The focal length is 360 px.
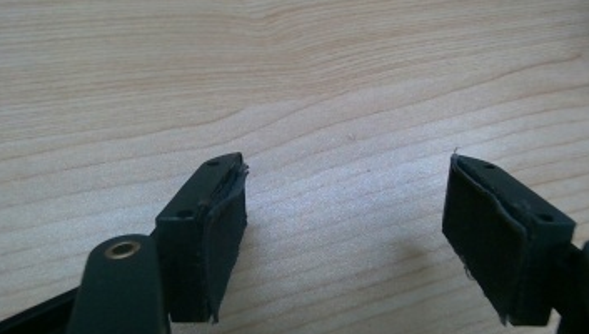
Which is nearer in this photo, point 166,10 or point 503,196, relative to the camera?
point 503,196

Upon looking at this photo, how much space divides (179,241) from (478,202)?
0.065 meters

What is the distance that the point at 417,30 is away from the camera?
16.0 centimetres

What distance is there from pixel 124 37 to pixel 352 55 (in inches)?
3.67

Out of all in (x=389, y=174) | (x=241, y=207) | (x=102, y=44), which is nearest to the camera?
(x=241, y=207)

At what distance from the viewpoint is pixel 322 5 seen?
16.5 cm

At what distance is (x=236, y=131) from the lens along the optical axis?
129 millimetres

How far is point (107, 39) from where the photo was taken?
0.147m

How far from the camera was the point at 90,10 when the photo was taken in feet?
0.505

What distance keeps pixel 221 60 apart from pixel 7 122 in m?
0.075

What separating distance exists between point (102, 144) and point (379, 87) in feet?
0.337

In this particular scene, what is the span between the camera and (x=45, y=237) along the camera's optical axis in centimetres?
10.8

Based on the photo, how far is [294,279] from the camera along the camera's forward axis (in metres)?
0.105

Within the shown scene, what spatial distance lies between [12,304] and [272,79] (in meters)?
0.106

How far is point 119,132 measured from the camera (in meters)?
0.126

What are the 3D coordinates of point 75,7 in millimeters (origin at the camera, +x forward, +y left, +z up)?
(154, 92, 67)

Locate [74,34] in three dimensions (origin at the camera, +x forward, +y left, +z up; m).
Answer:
(0.147, 0.088, 0.053)

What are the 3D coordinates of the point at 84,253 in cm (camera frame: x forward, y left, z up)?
(10.6, 6.0, -2.5)

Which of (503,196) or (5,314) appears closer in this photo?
(503,196)

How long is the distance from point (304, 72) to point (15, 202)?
0.105m

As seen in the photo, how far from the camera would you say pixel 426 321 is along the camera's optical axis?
0.101 meters

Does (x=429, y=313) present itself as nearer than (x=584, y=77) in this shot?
Yes

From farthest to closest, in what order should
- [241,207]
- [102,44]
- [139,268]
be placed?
[102,44], [241,207], [139,268]
